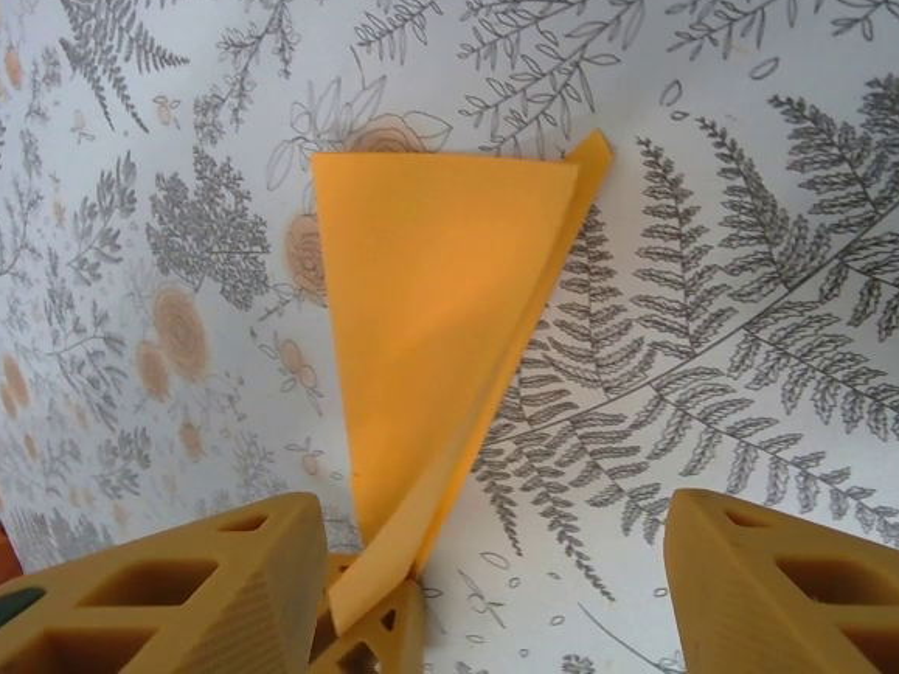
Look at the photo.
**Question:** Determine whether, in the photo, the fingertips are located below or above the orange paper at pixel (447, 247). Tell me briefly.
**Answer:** The fingertips appear below the orange paper at pixel (447, 247) in the photo.

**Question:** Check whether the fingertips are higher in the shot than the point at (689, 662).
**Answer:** Yes.

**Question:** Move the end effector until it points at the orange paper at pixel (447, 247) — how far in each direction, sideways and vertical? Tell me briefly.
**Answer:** Approximately 1.2 cm to the left and 1.5 cm up.

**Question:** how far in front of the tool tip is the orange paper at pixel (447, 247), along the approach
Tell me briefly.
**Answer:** Approx. 7.8 cm.

